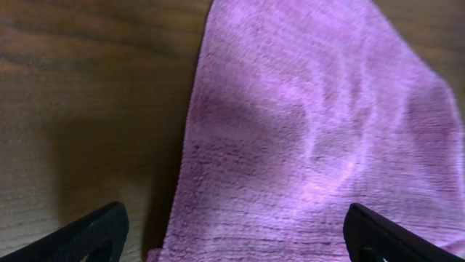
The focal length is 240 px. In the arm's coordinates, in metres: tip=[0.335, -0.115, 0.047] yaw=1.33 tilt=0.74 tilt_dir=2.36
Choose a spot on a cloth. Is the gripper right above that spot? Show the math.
Cloth: pixel (323, 130)
Where the gripper would land: (193, 198)
Gap right in the picture: about 0.111 m
Gap up in the picture: about 0.052 m
Picture right, in the arm's axes = (cos(yaw), sin(yaw)) = (cos(1.33), sin(1.33)) = (0.238, 0.971)
Picture up, in the arm's axes = (-sin(yaw), cos(yaw)) = (-0.971, 0.238)
Move = gap right * picture right + gap up * picture up = 0.111 * (0.238, 0.971) + 0.052 * (-0.971, 0.238) = (-0.024, 0.120) m
Goal = tip + move = (0.335, -0.115) + (-0.024, 0.120) = (0.311, 0.005) m
Distance to move = sqrt((-0.024)^2 + 0.120^2) = 0.122 m
Lined up (within 0.02 m)? 0.122 >= 0.02, so no
